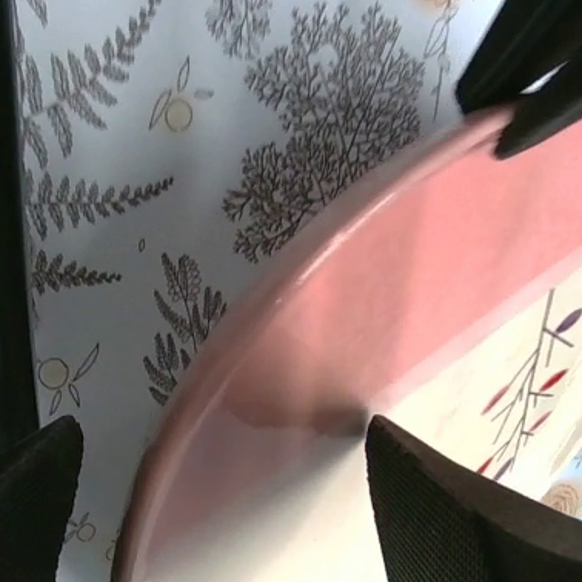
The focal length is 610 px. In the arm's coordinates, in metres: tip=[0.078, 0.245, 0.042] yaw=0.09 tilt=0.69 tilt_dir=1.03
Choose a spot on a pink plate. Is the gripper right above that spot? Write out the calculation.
Pink plate: at (478, 299)
Where the gripper would land: (221, 429)
Offset right in the image ~ 0.061 m
Offset up in the image ~ 0.031 m
Image right, in the arm's axes = (cos(yaw), sin(yaw)) = (cos(0.09), sin(0.09)) = (0.996, 0.090)
Image up, in the arm's axes = (-sin(yaw), cos(yaw)) = (-0.090, 0.996)
Move = offset right * image right + offset up * image up = 0.061 * (0.996, 0.090) + 0.031 * (-0.090, 0.996) = (0.058, 0.036) m
Target = tip + move = (0.078, 0.245) + (0.058, 0.036) = (0.136, 0.281) m
Length of the move = sqrt(0.058**2 + 0.036**2) = 0.068 m
Lined up (within 0.02 m)? 0.068 >= 0.02, so no
